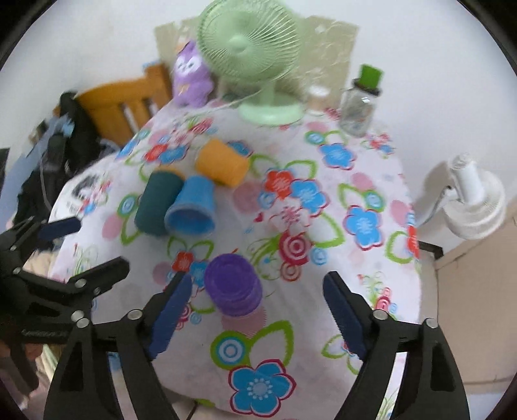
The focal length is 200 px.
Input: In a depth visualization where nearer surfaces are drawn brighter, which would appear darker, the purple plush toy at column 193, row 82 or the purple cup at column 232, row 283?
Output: the purple plush toy
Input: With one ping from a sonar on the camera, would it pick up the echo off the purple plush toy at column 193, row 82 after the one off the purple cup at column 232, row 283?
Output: yes
